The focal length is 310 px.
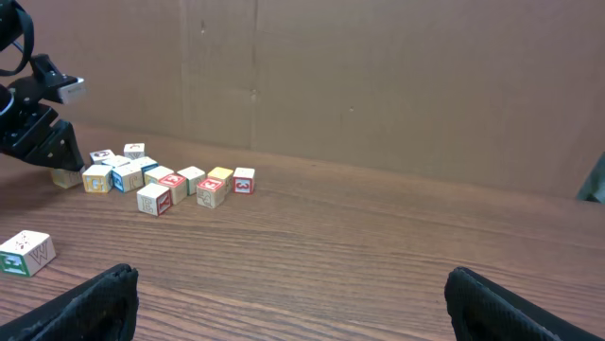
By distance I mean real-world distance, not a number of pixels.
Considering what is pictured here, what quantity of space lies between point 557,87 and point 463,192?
0.763 feet

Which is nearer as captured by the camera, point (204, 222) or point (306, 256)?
point (306, 256)

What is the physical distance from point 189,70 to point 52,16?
0.953ft

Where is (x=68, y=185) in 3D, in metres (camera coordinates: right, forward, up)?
(-0.335, 0.440, -0.023)

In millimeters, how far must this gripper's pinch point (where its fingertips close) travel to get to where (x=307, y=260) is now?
278

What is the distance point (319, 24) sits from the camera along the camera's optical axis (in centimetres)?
52.9

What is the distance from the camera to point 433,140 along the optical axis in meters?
0.584

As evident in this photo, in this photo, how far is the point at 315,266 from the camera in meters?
0.356

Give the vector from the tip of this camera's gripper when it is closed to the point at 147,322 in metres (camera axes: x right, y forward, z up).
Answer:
(-0.135, 0.176, -0.101)

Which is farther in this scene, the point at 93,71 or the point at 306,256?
the point at 93,71

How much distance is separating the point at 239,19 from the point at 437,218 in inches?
18.72

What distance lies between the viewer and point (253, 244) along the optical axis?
14.90 inches

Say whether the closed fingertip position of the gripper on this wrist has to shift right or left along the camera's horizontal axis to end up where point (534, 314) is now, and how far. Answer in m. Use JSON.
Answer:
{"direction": "right", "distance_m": 0.052}

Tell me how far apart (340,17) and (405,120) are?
218 millimetres

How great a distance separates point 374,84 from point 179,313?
0.469 meters

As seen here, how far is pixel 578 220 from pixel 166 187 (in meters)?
0.674

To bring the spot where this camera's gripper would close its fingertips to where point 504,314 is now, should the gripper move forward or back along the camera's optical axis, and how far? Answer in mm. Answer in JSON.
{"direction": "back", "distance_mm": 22}

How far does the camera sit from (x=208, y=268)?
0.335 meters

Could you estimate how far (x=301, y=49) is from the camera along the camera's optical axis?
55.0 centimetres

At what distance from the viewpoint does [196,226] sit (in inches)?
15.62

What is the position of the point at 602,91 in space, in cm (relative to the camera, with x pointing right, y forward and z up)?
(51.0, 51.3, 13.1)

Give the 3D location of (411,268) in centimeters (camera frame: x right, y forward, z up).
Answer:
(13.6, 37.0, -12.0)

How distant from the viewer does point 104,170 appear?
0.439 meters

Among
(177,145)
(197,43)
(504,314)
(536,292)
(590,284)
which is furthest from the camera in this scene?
(177,145)

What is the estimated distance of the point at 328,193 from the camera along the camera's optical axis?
0.511 metres

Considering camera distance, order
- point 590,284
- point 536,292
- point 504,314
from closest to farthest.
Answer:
1. point 504,314
2. point 536,292
3. point 590,284
